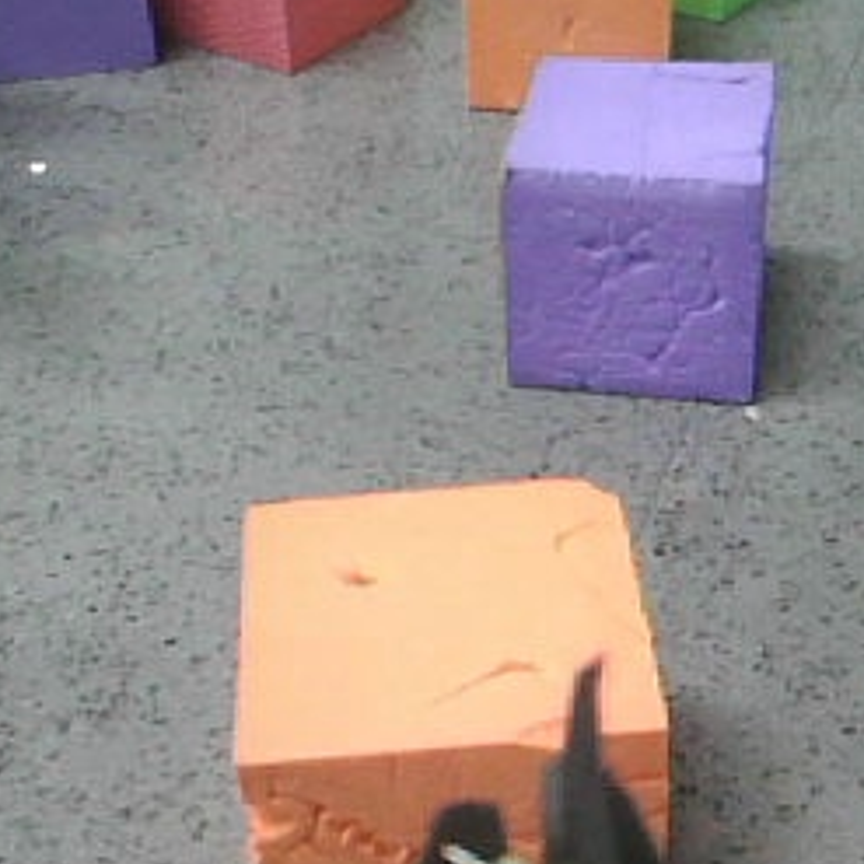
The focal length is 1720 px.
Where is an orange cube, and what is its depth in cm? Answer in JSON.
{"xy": [421, 627], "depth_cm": 26.6}
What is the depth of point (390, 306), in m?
0.45
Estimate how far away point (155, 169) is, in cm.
51.1
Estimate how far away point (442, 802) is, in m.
0.25
